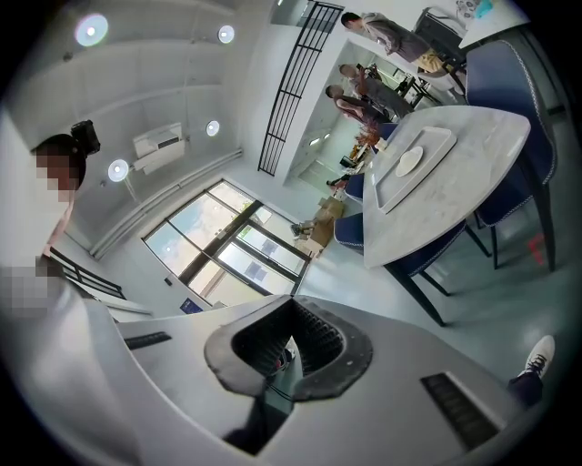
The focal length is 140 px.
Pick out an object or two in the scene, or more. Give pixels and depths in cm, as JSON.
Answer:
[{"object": "plate", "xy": [408, 161], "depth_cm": 41.0}]

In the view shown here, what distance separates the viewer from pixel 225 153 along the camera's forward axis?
500.4 cm

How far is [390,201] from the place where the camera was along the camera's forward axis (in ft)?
1.434

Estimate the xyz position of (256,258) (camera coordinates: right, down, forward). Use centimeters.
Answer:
(-104.9, 83.3, 379.7)

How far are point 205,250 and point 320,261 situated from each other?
314.0 cm

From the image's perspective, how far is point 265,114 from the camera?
148.87 inches

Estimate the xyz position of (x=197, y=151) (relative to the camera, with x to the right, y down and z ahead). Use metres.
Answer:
(-3.539, -2.888, 4.064)

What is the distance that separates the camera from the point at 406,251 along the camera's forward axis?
11.47 inches

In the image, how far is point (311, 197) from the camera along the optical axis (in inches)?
221.79

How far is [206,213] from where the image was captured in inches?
157.29

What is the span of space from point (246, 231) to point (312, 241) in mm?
2038

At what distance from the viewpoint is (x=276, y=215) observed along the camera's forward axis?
4920 mm

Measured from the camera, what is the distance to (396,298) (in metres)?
0.980

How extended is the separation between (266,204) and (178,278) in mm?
3625

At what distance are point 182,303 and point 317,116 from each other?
21.966 feet

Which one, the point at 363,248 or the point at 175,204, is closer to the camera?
the point at 363,248

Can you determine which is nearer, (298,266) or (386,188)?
(386,188)

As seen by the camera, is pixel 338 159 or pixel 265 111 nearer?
pixel 265 111
